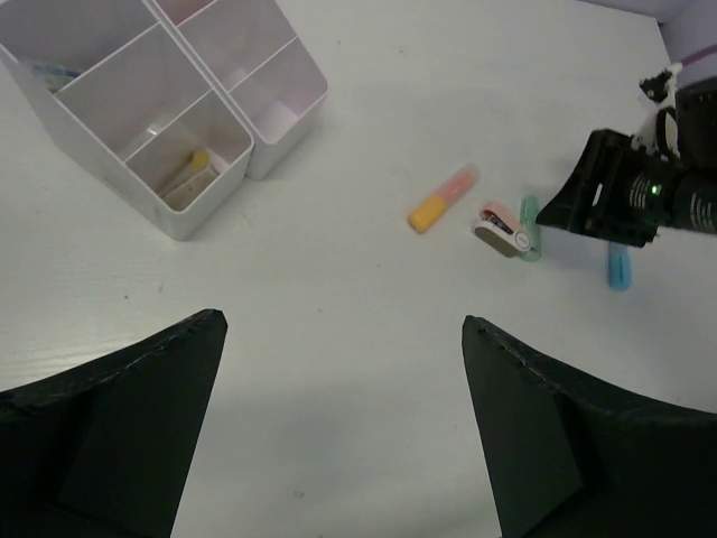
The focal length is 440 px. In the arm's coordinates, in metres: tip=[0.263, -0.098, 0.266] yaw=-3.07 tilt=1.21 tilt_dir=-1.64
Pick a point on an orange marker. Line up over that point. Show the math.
Orange marker: at (443, 198)
Spot straight below the gripper: (249, 374)
Offset right in the picture ≈ 0.189 m
Offset up in the picture ≈ 0.192 m
Picture right, in the arm's axes = (cos(yaw), sin(yaw)) = (cos(-3.07), sin(-3.07)) = (-0.997, -0.072)
Picture up, in the arm's axes = (-sin(yaw), cos(yaw)) = (0.072, -0.997)
Move = offset right * picture right + offset up * picture up = 0.189 * (-0.997, -0.072) + 0.192 * (0.072, -0.997) = (-0.175, -0.205) m
Goal = tip + move = (0.263, -0.098) + (-0.175, -0.205) = (0.088, -0.303) m
Distance to move = sqrt((-0.175)^2 + (-0.205)^2) = 0.270 m
Lined up to begin with (within 0.02 m)? 0.270 >= 0.02, so no
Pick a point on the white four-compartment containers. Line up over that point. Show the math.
White four-compartment containers: at (169, 101)
Spot straight below the gripper: (249, 374)
Offset right in the picture ≈ -0.094 m
Offset up in the picture ≈ 0.234 m
Picture right, in the arm's axes = (cos(yaw), sin(yaw)) = (cos(-3.07), sin(-3.07)) = (-0.997, -0.072)
Picture up, in the arm's axes = (-sin(yaw), cos(yaw)) = (0.072, -0.997)
Move = offset right * picture right + offset up * picture up = -0.094 * (-0.997, -0.072) + 0.234 * (0.072, -0.997) = (0.111, -0.227) m
Goal = tip + move = (0.263, -0.098) + (0.111, -0.227) = (0.374, -0.325) m
Distance to move = sqrt(0.111^2 + (-0.227)^2) = 0.253 m
Lined up to begin with (within 0.02 m)? 0.253 >= 0.02, so no
